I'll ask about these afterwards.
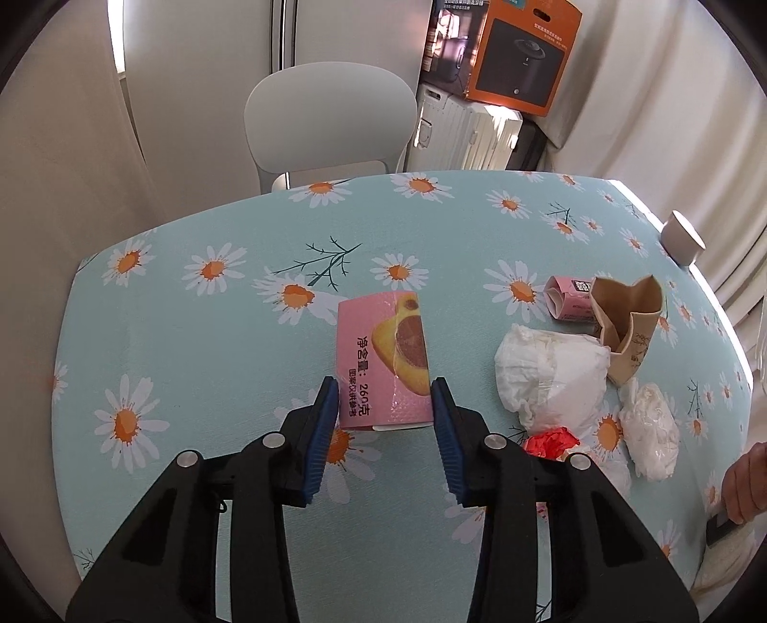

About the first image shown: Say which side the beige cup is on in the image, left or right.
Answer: Right.
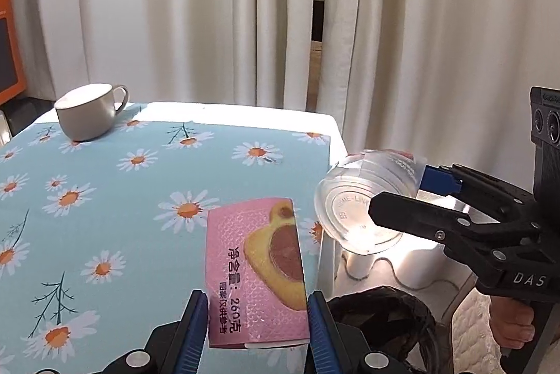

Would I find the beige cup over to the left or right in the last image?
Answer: Left.
